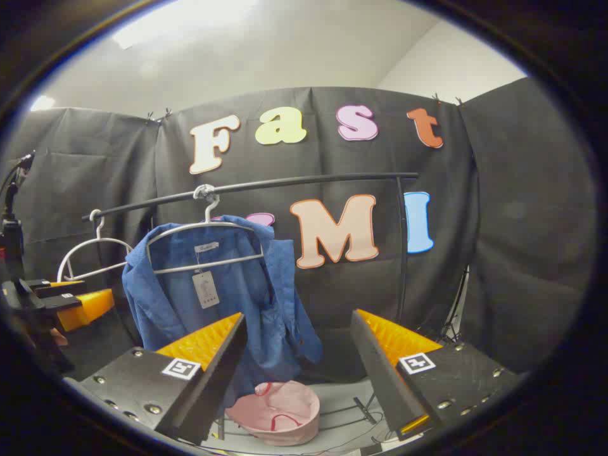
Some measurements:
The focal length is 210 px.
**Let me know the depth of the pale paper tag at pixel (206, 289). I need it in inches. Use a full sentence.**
The pale paper tag at pixel (206, 289) lies at roughly 14.7 inches from the camera.

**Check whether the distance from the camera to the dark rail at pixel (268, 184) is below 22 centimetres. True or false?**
False.

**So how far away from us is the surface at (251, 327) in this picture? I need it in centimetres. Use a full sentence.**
The camera sees the surface at (251, 327) at a depth of 44.3 centimetres.

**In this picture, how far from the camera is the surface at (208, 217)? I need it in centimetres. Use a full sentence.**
In camera coordinates, the surface at (208, 217) has a depth of 39.5 centimetres.

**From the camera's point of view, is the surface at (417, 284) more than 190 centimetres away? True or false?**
False.

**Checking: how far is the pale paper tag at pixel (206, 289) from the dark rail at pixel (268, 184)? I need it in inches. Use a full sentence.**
A string stretched from the pale paper tag at pixel (206, 289) to the dark rail at pixel (268, 184) would measure 11.4 inches.

